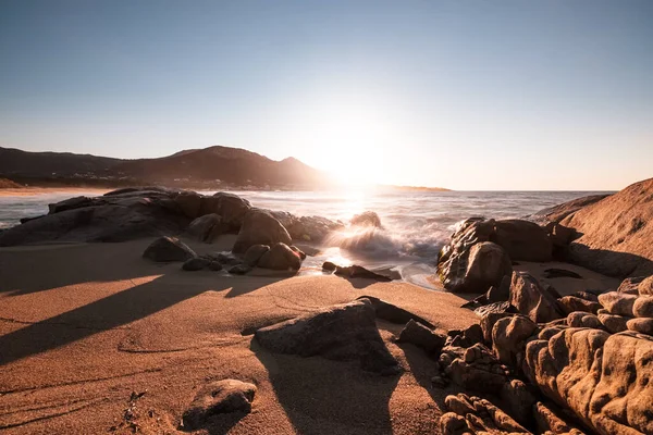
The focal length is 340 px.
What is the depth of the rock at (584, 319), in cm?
213.9
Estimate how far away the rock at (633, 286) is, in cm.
287.1
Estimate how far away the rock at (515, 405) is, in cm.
205.3
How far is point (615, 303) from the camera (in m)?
2.123
